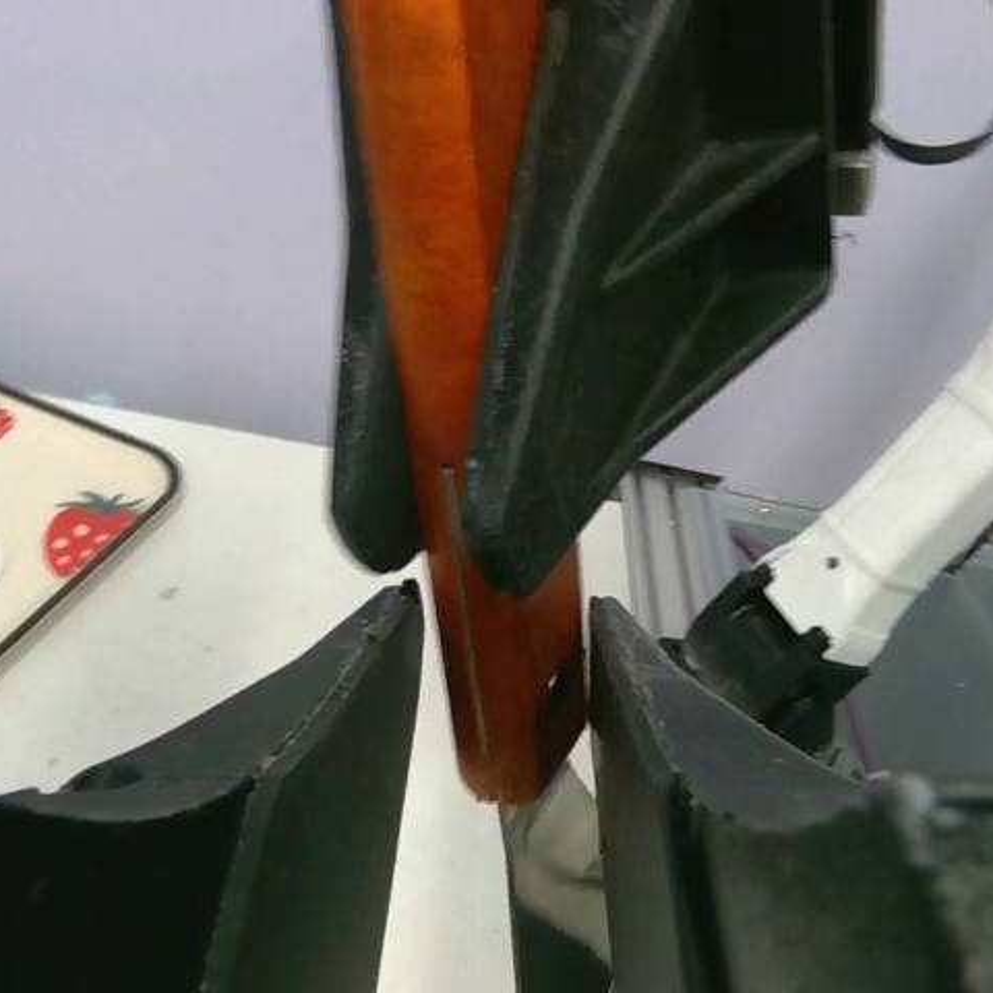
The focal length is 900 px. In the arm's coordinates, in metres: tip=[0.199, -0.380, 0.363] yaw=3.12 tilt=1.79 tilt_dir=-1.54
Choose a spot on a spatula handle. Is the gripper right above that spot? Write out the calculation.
Spatula handle: pixel (443, 311)
Where the gripper would land: (498, 609)
Offset right in the image ≈ -0.019 m
Offset up in the image ≈ -0.012 m, after correcting for the viewing angle (in raw pixels, the point is above the landing spot)
Image right, in the arm's axes = (cos(yaw), sin(yaw)) = (cos(3.12), sin(3.12)) = (-1.000, 0.022)
Image up, in the arm's axes = (-sin(yaw), cos(yaw)) = (-0.022, -1.000)
Move = offset right · image right + offset up · image up = -0.019 · (-1.000, 0.022) + (-0.012) · (-0.022, -1.000) = (0.019, 0.012) m
Goal = tip + move = (0.199, -0.380) + (0.019, 0.012) = (0.218, -0.368) m
Distance to move = √(0.019² + 0.012²) = 0.022 m
Lined up (within 0.02 m)? 0.022 ≥ 0.02, so no
